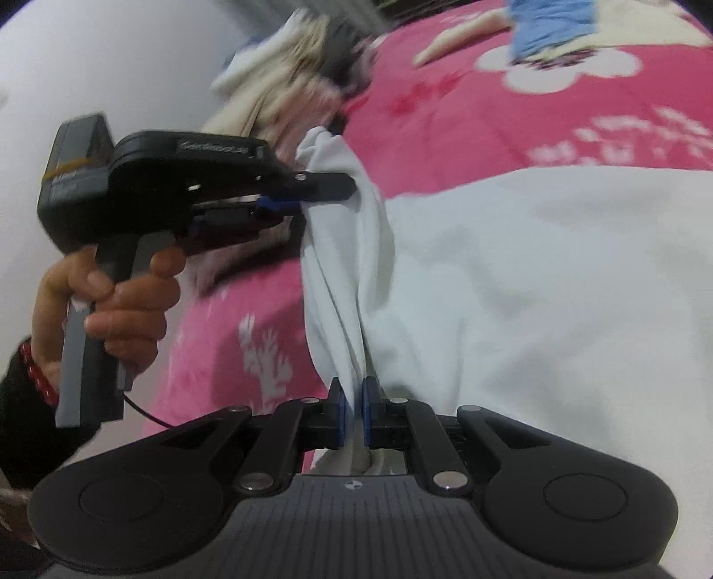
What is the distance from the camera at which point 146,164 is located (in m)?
0.12

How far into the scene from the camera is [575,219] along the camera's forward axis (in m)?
0.17

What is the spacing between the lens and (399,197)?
27.5cm

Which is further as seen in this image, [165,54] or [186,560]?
[165,54]

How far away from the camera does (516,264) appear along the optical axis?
17.7 centimetres

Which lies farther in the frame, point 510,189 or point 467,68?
point 467,68

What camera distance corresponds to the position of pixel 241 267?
381 millimetres

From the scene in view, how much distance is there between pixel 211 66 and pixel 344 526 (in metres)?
1.88

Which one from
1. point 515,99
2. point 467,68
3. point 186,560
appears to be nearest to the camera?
point 186,560

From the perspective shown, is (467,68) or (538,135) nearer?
(538,135)

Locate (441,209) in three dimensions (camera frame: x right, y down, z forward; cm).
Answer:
(6.4, -7.2, 23.3)

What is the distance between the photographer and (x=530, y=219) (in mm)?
185

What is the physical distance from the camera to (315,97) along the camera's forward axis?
379mm

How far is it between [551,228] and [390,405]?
152 millimetres

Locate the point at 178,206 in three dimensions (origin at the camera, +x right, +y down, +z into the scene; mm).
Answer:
(-96, -55, 157)

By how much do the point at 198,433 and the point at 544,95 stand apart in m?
0.38

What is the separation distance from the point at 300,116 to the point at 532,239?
1.041 feet

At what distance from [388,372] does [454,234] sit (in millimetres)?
109

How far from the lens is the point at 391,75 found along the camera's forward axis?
470 mm

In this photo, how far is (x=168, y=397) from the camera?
0.34m

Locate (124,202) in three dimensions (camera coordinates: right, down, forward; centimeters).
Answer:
(-12.1, -5.5, 13.7)

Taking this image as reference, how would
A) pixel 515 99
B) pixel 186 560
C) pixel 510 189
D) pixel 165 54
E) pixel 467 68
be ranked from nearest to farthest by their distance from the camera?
pixel 186 560, pixel 510 189, pixel 515 99, pixel 467 68, pixel 165 54

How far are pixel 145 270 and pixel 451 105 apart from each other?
34.7cm
